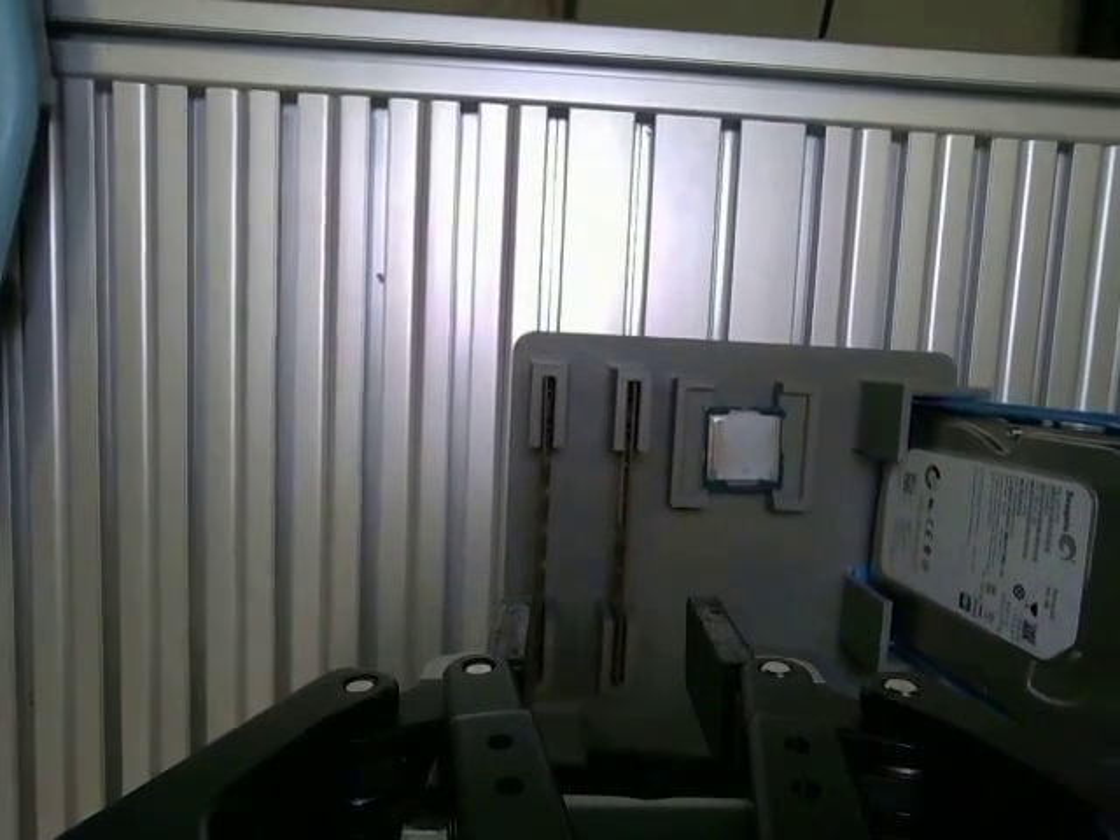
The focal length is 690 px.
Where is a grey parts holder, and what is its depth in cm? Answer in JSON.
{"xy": [776, 552], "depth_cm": 32.3}
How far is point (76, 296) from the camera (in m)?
0.307
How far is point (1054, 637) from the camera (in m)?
0.214
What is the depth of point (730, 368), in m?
0.312
